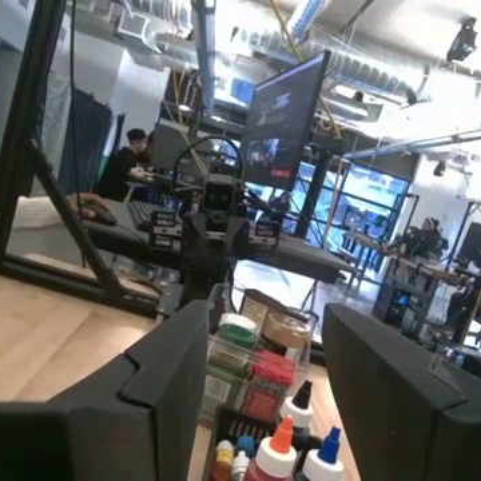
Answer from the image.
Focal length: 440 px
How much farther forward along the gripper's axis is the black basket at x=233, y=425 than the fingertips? 24.5cm
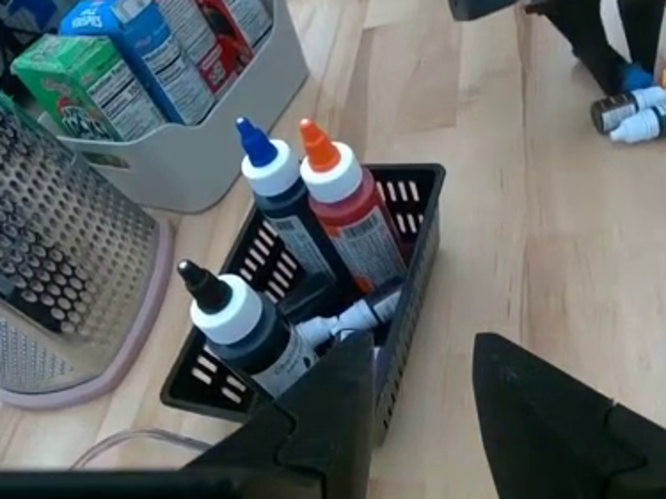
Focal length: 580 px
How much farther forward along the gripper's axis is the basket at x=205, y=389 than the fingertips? 15.8cm
